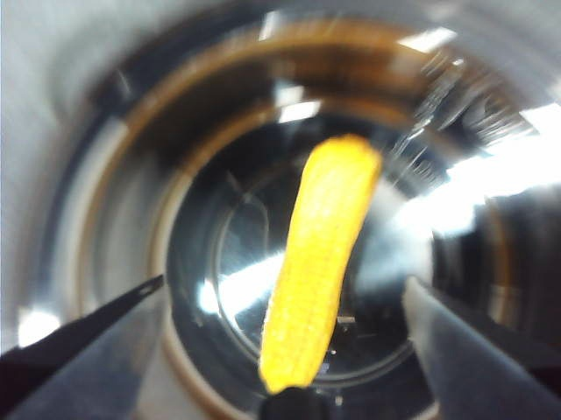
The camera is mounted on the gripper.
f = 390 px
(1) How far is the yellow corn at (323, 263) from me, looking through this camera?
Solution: Depth: 0.177 m.
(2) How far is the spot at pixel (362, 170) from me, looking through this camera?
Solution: Depth: 0.182 m.
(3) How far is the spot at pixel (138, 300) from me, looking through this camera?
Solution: Depth: 0.108 m.
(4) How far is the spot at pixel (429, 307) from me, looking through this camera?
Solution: Depth: 0.114 m.
